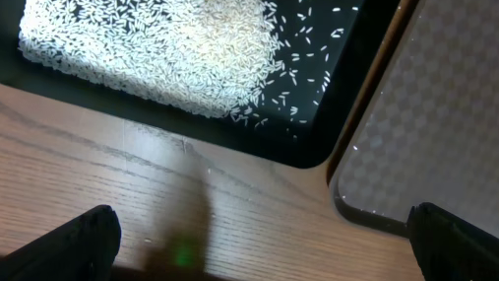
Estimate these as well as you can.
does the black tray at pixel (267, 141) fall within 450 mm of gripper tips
yes
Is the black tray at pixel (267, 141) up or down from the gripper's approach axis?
down
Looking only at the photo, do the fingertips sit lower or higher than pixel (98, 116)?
lower
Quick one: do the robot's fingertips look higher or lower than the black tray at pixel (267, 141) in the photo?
lower
